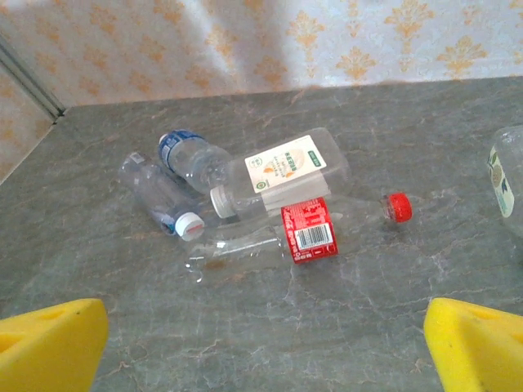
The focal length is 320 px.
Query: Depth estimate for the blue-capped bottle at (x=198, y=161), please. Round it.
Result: The blue-capped bottle at (x=198, y=161) has a depth from the camera of 39 cm.
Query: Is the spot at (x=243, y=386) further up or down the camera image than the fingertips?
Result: In the camera image, the spot at (x=243, y=386) appears further down.
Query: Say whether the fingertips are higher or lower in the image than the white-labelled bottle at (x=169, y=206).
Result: The fingertips are lower in the image.
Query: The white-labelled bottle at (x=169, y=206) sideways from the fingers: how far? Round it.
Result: Lining my fingers up with the white-labelled bottle at (x=169, y=206) takes a sideways move of 12 cm left.
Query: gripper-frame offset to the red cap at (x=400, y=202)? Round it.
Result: In the end effector's own frame, reaching the red cap at (x=400, y=202) takes a move of 13 cm right, 7 cm down and 21 cm forward.
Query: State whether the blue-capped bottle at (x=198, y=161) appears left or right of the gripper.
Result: To center on the blue-capped bottle at (x=198, y=161), the arm must translate left.
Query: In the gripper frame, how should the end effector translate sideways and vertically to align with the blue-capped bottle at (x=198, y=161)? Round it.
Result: The in-plane displacement from the gripper axis to the blue-capped bottle at (x=198, y=161) amounts to 8 cm left and 6 cm down.
